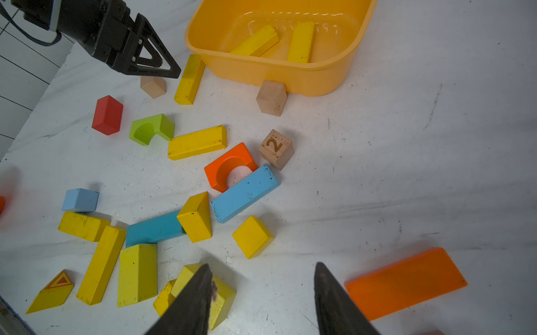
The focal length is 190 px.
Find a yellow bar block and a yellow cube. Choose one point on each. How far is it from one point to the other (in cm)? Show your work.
Yellow bar block: pixel (136, 289), depth ≈ 21.5 cm
Yellow cube: pixel (252, 236), depth ≈ 19.6 cm
Difference across the image ≈ 14.7 cm
Depth difference = 21.5 − 19.6 = 1.9 cm
Straight-line distance = √(difference across the image² + depth difference²) = √(14.7² + 1.9²) = 14.8 cm
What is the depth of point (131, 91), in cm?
38.3
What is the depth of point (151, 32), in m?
0.235
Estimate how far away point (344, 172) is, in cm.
21.7
